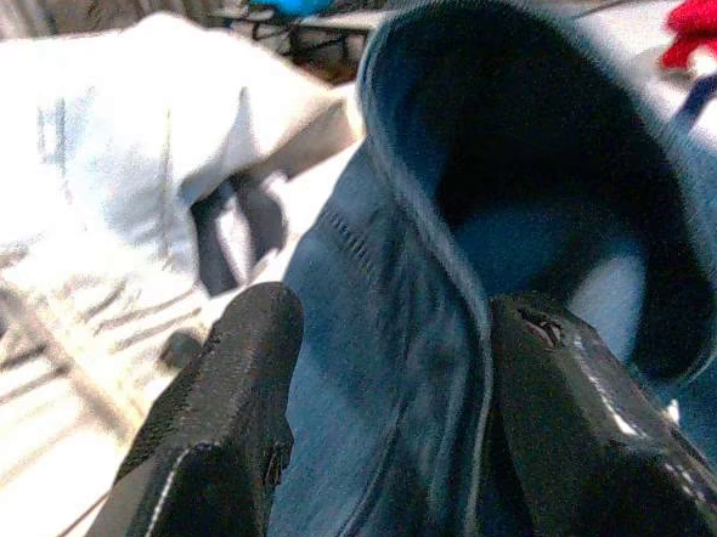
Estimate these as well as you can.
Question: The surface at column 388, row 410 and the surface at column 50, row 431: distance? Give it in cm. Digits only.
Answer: 7.5

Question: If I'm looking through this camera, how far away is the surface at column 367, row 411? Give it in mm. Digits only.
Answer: 109

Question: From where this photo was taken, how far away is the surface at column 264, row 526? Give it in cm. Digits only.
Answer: 6.9

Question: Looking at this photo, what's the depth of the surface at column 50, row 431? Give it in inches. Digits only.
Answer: 4.2

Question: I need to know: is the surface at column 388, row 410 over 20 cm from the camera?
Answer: no

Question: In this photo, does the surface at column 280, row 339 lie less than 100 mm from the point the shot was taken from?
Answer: yes

